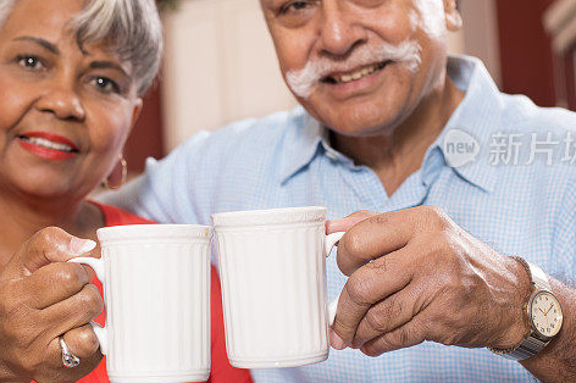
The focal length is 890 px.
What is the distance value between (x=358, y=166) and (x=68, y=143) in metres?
0.48

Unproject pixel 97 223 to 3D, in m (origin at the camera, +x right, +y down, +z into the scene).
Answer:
(-0.33, 0.06, 1.53)

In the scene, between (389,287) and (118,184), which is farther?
(118,184)

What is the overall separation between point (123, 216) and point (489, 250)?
794 millimetres

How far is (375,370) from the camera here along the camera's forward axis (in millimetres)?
1373

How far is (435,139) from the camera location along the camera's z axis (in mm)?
1532

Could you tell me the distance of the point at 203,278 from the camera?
0.85 metres

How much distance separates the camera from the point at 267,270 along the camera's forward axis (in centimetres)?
83

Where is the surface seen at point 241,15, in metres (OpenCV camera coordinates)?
(-0.34, -1.27, 6.33)

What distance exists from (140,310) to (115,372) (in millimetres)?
68

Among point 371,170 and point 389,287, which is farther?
point 371,170

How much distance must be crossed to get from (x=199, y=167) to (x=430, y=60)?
49 centimetres

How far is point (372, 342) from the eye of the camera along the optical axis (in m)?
0.92

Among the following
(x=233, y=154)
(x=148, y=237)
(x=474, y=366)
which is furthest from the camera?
(x=233, y=154)

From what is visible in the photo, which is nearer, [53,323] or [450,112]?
[53,323]

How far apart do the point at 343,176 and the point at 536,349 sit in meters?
0.61

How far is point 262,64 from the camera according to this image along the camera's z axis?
6310 millimetres

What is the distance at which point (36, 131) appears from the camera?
135 centimetres

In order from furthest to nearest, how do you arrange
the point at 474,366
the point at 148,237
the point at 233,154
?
the point at 233,154, the point at 474,366, the point at 148,237

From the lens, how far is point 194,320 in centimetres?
84

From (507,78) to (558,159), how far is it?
4524 millimetres

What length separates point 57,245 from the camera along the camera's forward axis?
843mm

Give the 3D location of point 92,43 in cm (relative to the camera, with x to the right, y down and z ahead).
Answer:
(-31, -24, 139)
